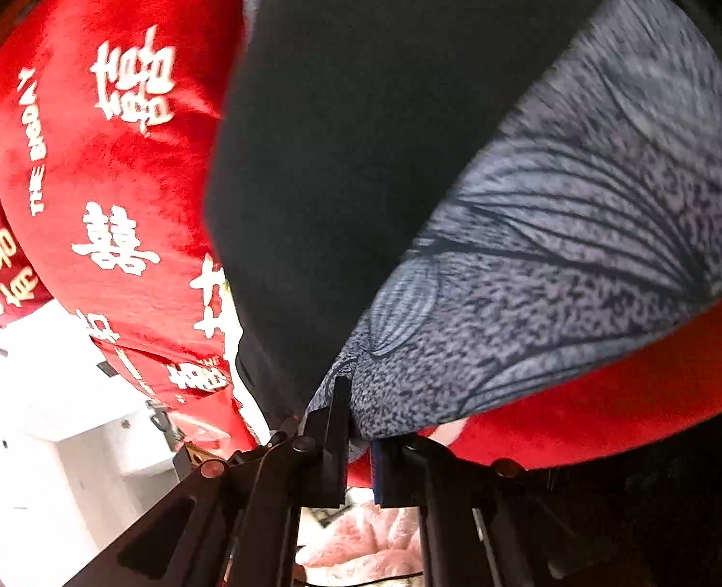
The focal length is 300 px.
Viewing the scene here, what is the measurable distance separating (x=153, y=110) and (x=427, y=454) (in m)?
0.473

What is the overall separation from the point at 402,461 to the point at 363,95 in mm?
129

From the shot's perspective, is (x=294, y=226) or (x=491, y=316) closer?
(x=491, y=316)

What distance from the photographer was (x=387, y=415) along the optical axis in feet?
0.308

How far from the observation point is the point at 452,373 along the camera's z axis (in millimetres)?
81

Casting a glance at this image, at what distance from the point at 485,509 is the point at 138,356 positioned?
114.7 cm

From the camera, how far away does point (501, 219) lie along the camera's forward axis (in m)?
0.074

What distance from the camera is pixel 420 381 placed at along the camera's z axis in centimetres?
8.8

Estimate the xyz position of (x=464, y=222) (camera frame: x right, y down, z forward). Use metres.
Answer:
(0.030, -0.021, 0.082)

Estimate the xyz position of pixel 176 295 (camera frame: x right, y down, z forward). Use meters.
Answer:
(-0.455, 0.001, 0.635)

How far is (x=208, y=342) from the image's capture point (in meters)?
0.857

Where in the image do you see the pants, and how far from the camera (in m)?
(344, 151), 0.109 m

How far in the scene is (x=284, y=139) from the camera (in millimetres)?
128

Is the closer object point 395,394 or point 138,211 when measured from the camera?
point 395,394

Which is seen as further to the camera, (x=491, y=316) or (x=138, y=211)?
(x=138, y=211)

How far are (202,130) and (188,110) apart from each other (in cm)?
4.1

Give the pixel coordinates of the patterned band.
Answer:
(580, 252)

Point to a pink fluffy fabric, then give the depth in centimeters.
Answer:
[364,546], 51.5 centimeters

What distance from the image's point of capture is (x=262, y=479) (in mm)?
63

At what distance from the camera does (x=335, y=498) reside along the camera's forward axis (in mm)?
69
